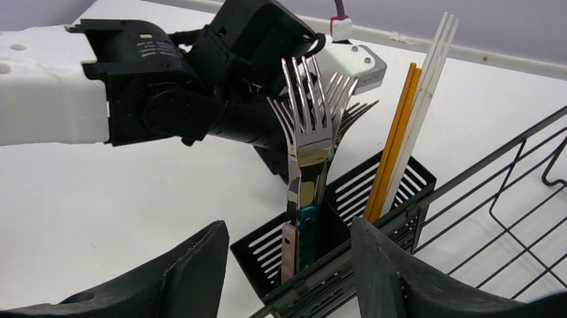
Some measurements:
Which side of the fingers is the pale white chopstick at (x=446, y=31) on, and how far over?
[A] 102 millimeters to the right
[B] 102 millimeters to the left
Answer: A
Report the distance the pale white chopstick at (x=446, y=31) lies ahead of the fingertips along the gripper's heading.
[A] 74 millimeters
[B] 151 millimeters
[C] 37 millimeters
[D] 306 millimeters
Answer: B
